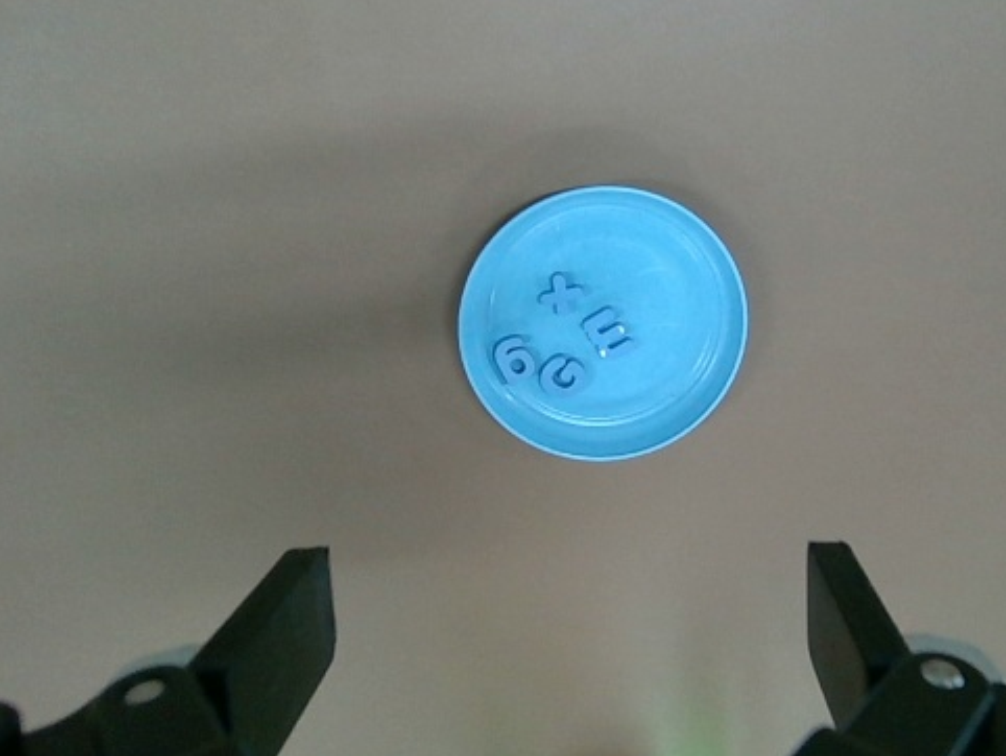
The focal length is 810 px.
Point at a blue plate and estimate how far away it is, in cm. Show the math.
Position in the image: (606, 301)
Opposite edges: (460, 323), (746, 323)
Apparent size = 746 - 460 = 286 px
Physical size ~ 19.5 cm
Distance from the camera = focal length * physical size / apparent size = 810 * 19.5 / 286 = 55.2 cm
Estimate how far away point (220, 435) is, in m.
0.57
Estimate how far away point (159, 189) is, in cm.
51.8
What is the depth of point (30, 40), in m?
0.49
